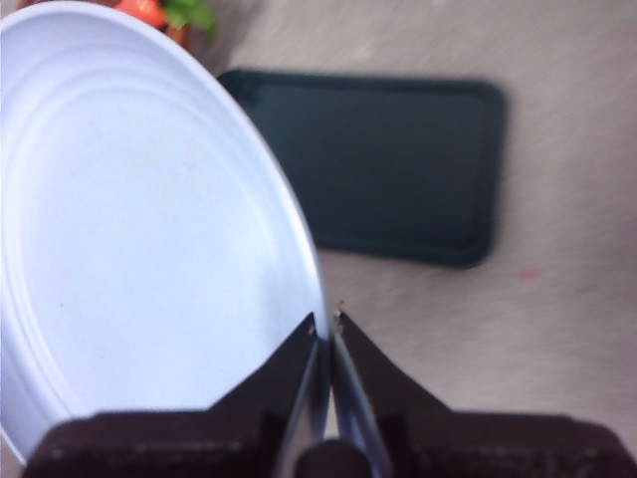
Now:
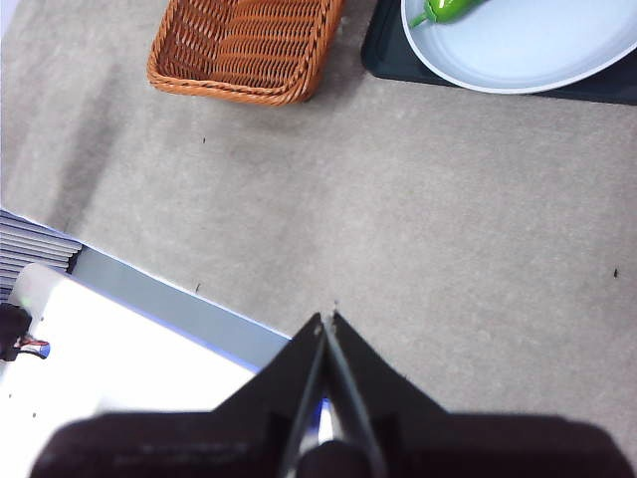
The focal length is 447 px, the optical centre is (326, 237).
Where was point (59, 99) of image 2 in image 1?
out of view
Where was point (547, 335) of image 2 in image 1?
out of view
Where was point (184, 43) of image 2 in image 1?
out of view
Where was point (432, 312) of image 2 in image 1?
out of view
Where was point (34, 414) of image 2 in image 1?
out of view
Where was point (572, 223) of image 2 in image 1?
hidden
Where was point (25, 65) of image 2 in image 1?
out of view
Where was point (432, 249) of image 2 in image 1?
hidden
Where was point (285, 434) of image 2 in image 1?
on the gripper
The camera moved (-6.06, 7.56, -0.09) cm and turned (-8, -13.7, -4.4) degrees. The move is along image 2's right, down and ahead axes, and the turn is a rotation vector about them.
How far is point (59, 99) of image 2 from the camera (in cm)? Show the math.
In image 1: out of view, so can't triangulate
Depth ≈ 60.4 cm
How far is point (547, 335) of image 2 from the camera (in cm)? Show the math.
In image 1: out of view, so can't triangulate
Depth ≈ 30.4 cm
